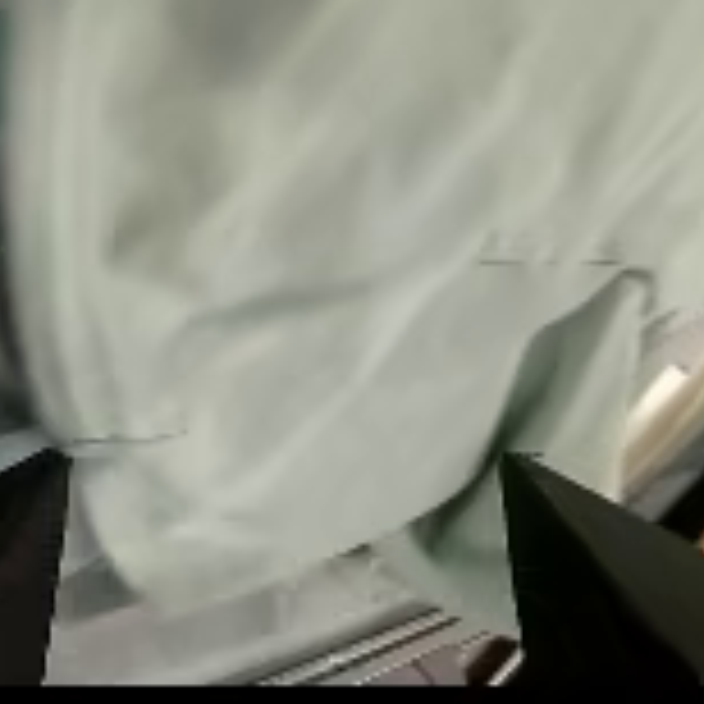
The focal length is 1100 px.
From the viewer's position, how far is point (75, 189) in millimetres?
143

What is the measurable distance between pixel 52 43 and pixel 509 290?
155 mm

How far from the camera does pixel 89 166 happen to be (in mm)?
142

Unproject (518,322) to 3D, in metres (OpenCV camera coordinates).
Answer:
(0.041, -0.007, 0.272)

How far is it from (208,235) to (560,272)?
0.422ft

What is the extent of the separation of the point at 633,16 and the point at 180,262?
0.11 m

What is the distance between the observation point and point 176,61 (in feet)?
0.46

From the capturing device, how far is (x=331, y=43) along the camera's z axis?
0.16 m

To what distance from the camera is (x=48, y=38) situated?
0.12m

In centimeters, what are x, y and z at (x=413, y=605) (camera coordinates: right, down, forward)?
(2.1, 8.8, 38.5)

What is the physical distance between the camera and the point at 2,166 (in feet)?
0.43

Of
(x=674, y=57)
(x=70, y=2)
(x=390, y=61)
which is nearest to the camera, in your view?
(x=70, y=2)

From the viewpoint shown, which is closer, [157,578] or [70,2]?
[70,2]

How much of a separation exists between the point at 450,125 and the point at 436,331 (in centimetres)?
6.7

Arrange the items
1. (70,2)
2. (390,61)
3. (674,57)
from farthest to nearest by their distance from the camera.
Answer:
(674,57), (390,61), (70,2)

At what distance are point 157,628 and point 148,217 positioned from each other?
0.426ft

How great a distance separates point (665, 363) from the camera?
40.2 centimetres

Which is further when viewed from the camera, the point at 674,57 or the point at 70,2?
the point at 674,57

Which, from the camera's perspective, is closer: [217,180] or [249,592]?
[217,180]

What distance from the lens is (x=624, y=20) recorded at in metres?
0.21

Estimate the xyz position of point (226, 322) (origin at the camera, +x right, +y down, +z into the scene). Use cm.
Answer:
(-2.2, -0.5, 18.9)

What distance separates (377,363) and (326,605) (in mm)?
114

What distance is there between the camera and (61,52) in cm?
12.7
